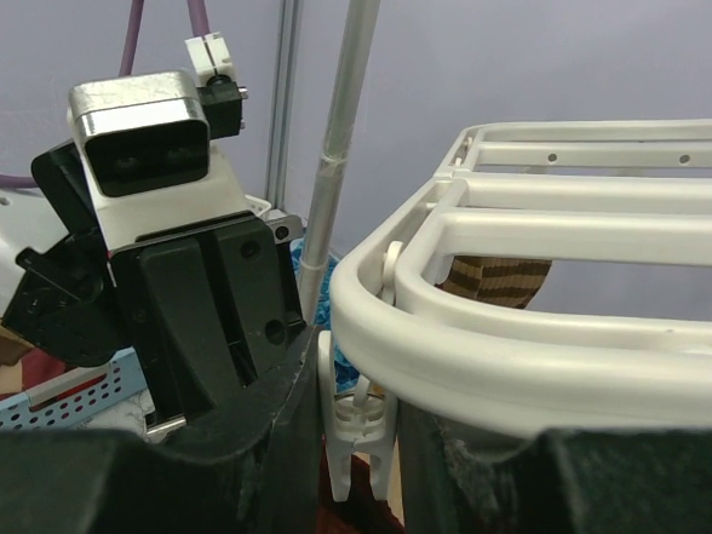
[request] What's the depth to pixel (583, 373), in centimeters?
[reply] ~6.7 cm.
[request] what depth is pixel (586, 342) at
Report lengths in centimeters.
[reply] ~7.5 cm.
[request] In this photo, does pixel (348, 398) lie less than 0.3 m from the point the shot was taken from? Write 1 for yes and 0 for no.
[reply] 1
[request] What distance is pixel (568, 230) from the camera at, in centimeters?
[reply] ~14.8 cm.
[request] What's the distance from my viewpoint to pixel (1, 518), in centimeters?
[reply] ~3.1 cm.
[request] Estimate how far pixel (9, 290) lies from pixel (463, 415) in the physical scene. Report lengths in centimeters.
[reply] ~30.3 cm.
